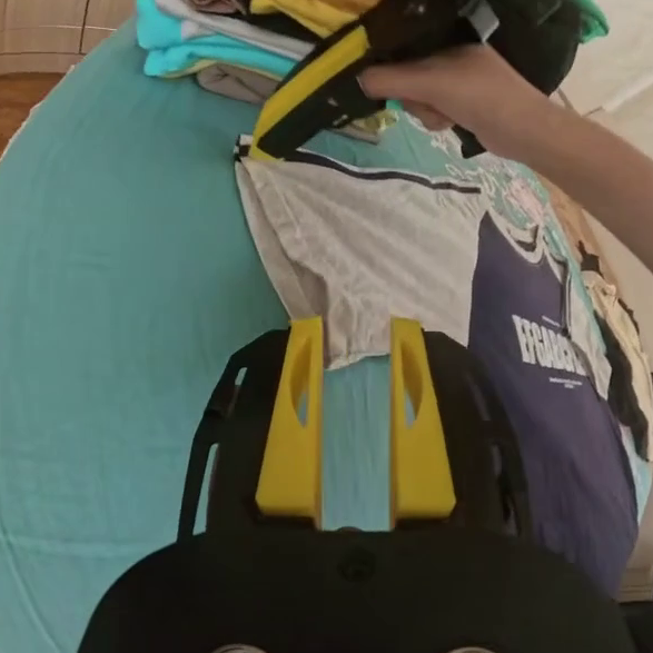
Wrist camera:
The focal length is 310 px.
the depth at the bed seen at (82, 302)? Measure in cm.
About 14.9 cm.
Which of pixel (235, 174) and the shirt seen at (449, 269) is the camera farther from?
The shirt seen at (449, 269).
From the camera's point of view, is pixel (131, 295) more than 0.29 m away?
No.
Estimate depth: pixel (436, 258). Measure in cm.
About 32.8 cm.
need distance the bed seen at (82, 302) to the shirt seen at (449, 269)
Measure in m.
About 0.336 m.
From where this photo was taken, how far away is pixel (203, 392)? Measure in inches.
About 6.5 in.
